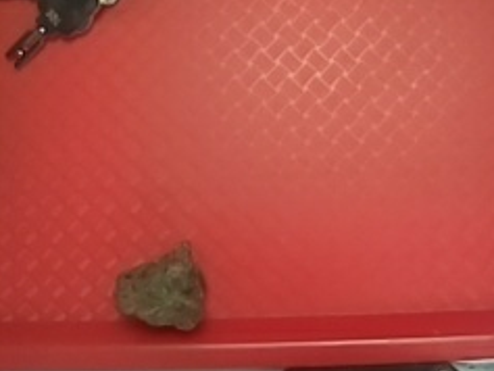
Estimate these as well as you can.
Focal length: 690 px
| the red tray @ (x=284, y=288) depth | 296 mm |
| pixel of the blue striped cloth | not in frame |
